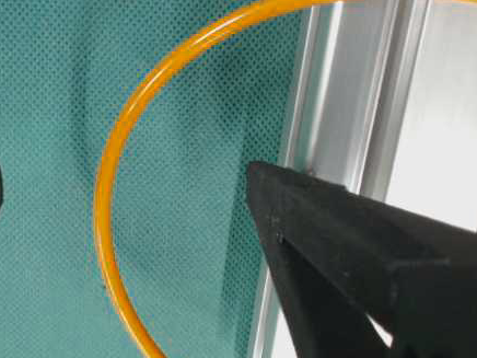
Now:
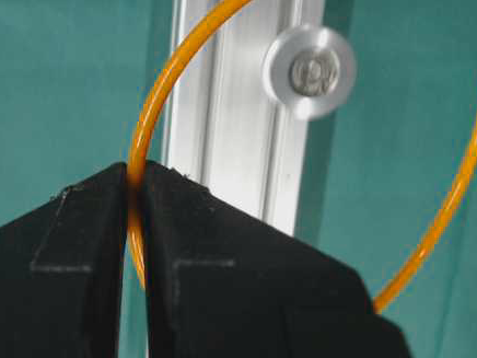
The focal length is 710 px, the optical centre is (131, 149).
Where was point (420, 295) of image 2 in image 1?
out of view
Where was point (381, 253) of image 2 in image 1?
out of view
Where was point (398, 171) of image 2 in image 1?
out of view
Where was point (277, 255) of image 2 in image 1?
on the gripper
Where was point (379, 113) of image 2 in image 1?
out of view
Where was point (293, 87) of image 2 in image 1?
out of view
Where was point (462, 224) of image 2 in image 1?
out of view
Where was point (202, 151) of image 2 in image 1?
out of view
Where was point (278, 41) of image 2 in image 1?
out of view
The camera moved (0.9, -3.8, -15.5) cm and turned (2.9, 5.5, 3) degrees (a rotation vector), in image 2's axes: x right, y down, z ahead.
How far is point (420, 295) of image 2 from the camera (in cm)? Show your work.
In image 1: out of view, so can't triangulate
Depth ≈ 37.1 cm
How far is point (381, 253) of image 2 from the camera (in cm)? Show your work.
In image 1: out of view, so can't triangulate
Depth ≈ 36.2 cm
